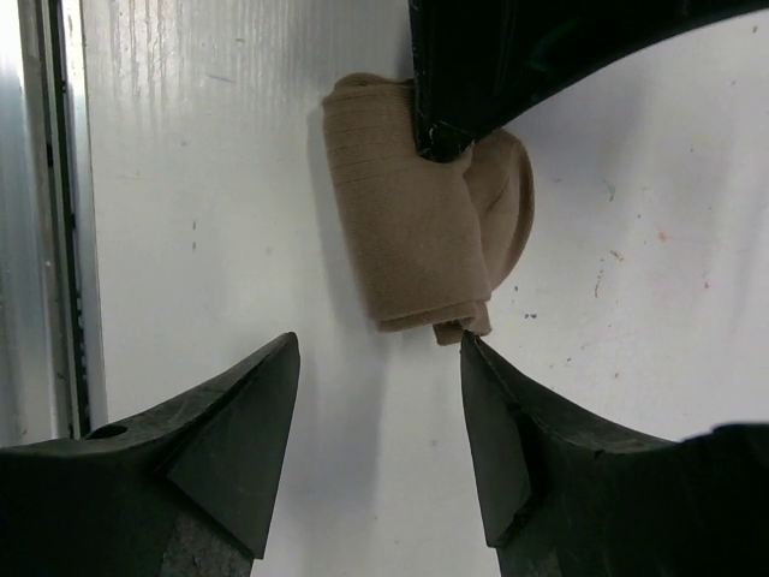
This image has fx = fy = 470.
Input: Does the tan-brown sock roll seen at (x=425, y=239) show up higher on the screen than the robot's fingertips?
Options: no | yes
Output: yes
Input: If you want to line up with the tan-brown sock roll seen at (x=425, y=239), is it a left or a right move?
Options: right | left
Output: right
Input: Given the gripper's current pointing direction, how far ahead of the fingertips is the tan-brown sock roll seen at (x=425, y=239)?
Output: 3.3 centimeters
